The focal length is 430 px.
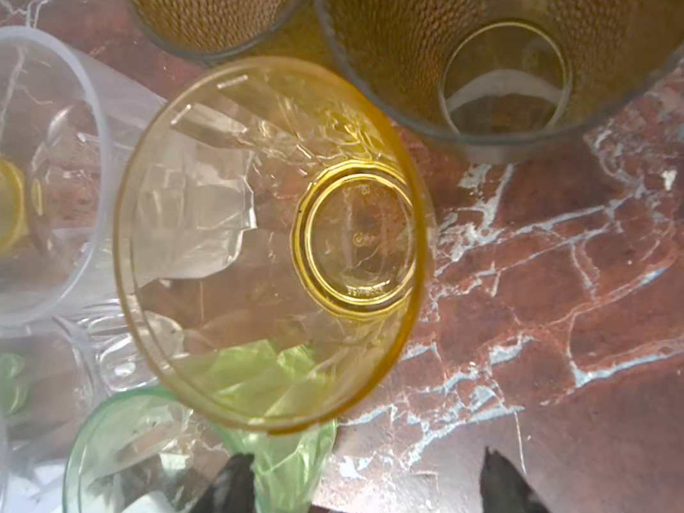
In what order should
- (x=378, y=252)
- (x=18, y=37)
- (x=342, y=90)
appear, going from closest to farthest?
(x=342, y=90)
(x=18, y=37)
(x=378, y=252)

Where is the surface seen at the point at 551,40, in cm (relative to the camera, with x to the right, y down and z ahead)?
(8.1, -7.7, 15.7)

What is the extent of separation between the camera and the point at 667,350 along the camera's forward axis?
0.151 metres

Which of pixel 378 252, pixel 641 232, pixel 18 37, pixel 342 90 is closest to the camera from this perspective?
pixel 342 90

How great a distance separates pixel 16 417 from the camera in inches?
5.64

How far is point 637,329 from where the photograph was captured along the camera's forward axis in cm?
15.4

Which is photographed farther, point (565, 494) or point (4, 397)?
point (565, 494)

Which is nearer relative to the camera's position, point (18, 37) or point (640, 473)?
point (18, 37)

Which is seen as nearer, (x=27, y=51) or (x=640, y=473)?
(x=27, y=51)

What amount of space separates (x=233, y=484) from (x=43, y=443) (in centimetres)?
10.1

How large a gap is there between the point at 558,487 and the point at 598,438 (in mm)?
24

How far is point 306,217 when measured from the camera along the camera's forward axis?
0.191 metres

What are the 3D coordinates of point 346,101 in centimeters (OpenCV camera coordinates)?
(0.1, -3.3, 9.5)

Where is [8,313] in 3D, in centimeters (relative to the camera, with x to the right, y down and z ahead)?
(-10.1, 1.6, 13.7)

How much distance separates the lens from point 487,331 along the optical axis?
0.568 ft

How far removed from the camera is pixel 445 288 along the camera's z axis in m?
0.178

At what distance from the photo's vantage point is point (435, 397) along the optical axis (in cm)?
18.2

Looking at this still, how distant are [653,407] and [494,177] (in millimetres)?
97

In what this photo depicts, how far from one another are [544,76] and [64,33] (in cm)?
25.6

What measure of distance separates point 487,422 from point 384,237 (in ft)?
0.268

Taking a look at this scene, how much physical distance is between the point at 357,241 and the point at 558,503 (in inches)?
4.87

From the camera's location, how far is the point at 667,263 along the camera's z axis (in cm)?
15.0

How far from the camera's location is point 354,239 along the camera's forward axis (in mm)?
191
